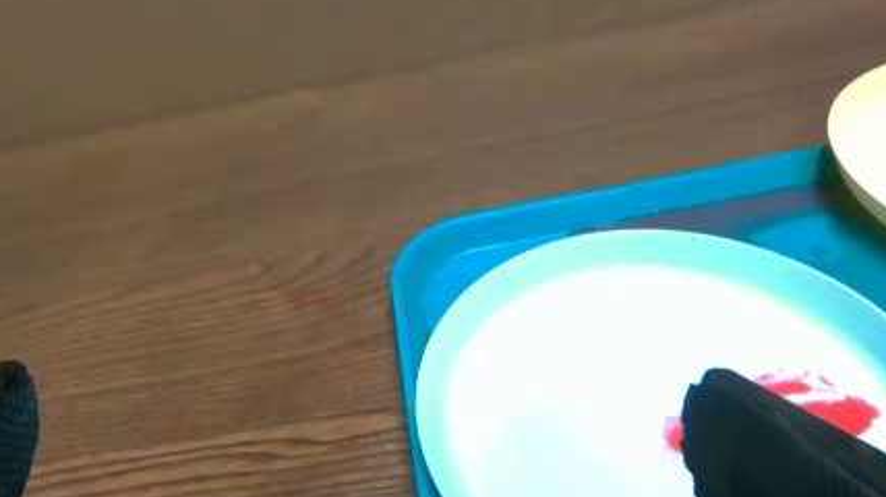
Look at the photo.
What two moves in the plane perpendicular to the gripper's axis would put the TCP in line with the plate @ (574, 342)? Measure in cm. 9.4 cm to the right, 13.1 cm down
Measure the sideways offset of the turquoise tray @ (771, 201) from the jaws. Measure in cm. 21.7 cm to the right
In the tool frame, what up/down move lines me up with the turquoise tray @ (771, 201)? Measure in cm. 10.3 cm down
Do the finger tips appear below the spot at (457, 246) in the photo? yes
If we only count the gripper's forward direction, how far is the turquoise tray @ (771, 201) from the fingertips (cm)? 23.9 cm
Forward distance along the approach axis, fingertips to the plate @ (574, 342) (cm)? 16.1 cm
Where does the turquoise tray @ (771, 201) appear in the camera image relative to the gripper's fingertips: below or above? above
